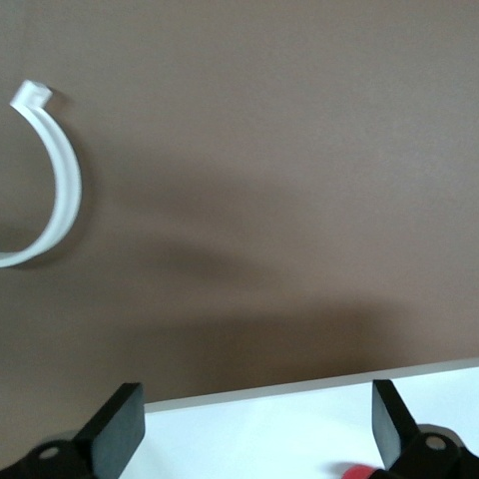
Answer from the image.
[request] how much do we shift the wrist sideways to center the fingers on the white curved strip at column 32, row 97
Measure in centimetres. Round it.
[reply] 20 left
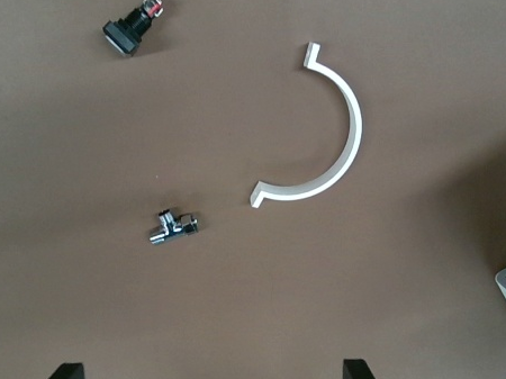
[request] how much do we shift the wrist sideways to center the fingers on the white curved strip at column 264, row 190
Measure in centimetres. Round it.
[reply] 3 right
